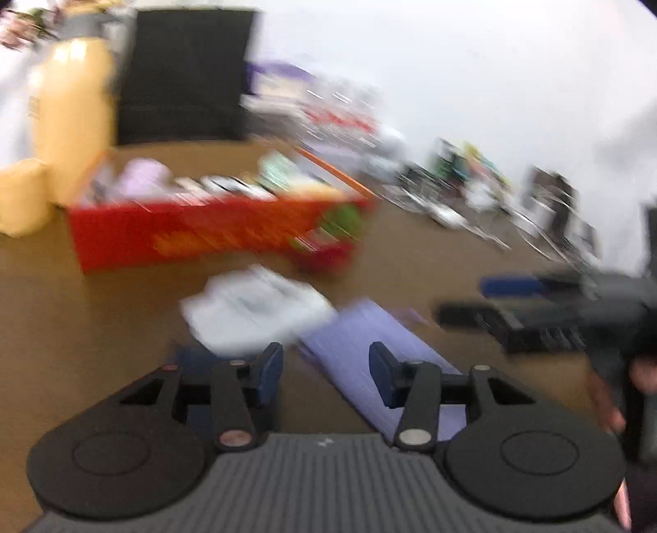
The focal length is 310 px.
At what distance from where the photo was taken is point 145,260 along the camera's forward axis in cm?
25.1

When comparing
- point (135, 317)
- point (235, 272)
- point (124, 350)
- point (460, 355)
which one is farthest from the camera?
point (235, 272)

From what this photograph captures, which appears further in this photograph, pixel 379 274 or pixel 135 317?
pixel 379 274

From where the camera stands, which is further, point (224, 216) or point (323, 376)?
point (224, 216)

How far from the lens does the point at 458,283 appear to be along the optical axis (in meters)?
0.36

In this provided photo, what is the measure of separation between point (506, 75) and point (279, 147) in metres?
0.79

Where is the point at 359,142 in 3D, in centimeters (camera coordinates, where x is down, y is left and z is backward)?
(-30.5, -7.4, -66.1)

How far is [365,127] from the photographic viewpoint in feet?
2.08

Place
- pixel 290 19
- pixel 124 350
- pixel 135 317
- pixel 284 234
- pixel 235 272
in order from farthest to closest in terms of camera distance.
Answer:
pixel 290 19, pixel 284 234, pixel 235 272, pixel 135 317, pixel 124 350

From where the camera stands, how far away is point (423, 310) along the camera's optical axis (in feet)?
0.97

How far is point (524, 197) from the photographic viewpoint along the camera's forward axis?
1.00m

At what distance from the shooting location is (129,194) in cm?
30.4

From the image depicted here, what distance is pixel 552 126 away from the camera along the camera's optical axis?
2.786ft

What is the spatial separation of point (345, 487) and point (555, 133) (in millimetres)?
1365

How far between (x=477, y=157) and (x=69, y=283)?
3.174 feet

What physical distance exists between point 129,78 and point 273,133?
0.30m

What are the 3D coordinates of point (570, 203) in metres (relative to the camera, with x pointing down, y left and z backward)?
(-0.318, -1.078, -1.020)

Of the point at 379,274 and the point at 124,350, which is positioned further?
the point at 379,274

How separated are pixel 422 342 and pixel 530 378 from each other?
125mm

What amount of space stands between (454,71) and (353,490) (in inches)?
35.61

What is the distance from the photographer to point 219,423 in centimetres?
6.4

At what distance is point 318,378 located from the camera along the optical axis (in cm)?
20.4

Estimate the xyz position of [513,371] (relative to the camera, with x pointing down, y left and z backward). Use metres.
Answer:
(0.093, -0.178, -0.244)
